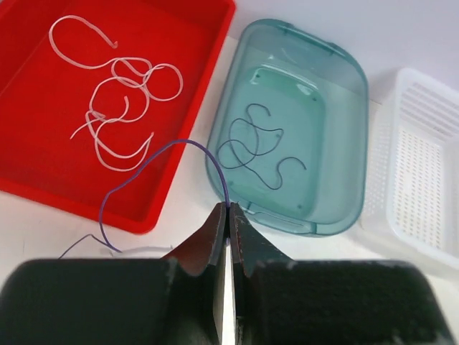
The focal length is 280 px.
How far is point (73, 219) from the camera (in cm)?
37.8
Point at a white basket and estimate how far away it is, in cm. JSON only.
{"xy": [410, 208], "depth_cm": 55.2}
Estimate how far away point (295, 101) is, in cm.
56.4
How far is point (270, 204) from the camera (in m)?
0.471
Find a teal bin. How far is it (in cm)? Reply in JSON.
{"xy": [289, 136], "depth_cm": 52.9}
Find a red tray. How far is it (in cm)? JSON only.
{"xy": [54, 170], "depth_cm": 38.7}
